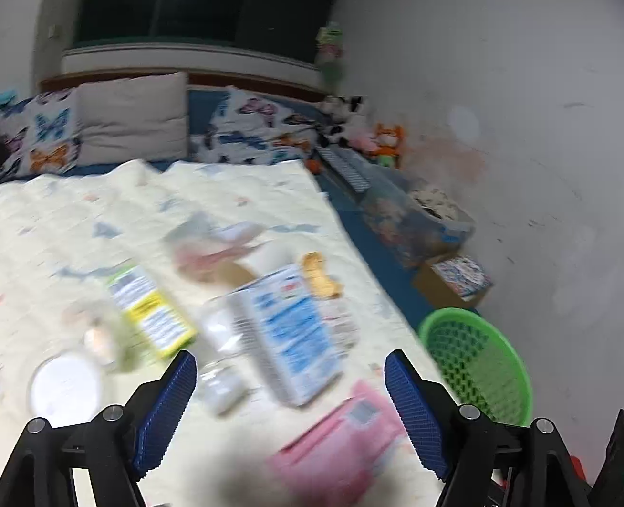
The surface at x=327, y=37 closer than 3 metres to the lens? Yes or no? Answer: yes
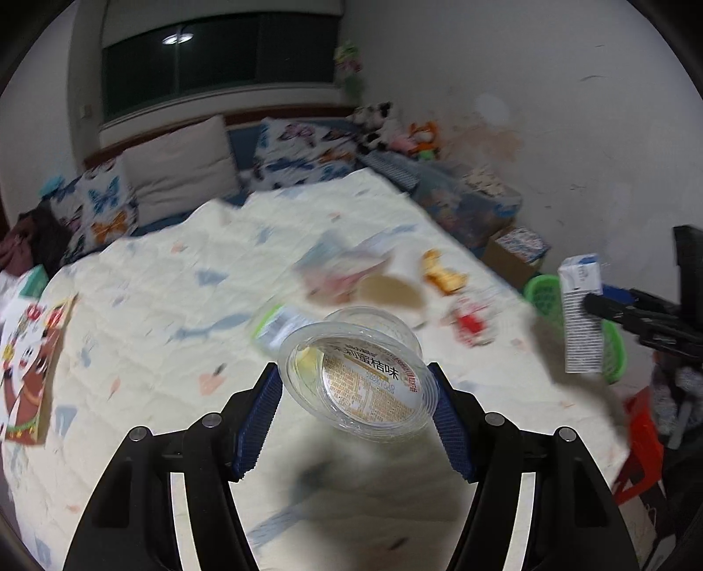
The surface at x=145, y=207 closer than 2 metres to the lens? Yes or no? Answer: yes
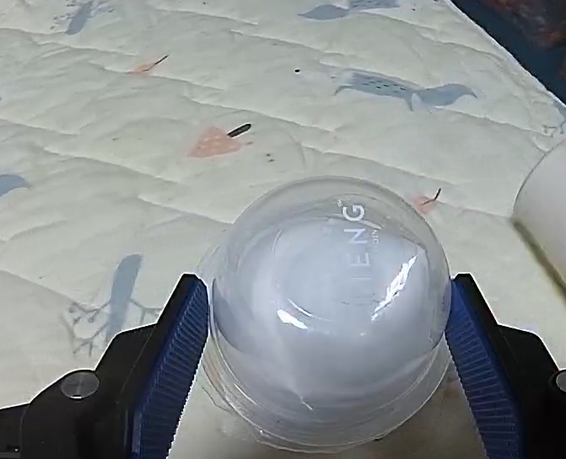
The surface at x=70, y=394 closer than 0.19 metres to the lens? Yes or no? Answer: yes
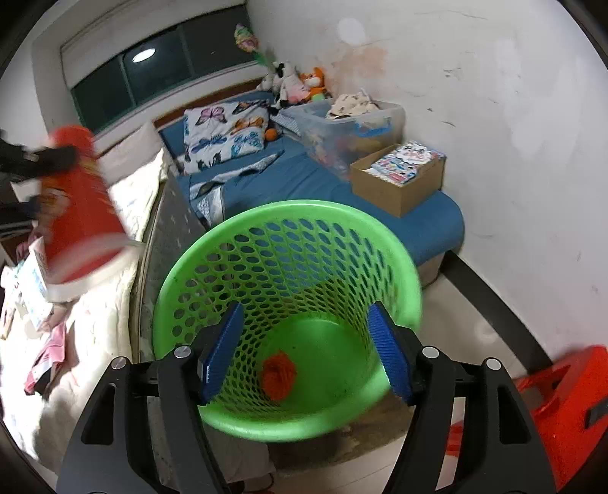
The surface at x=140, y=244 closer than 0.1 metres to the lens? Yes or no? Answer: no
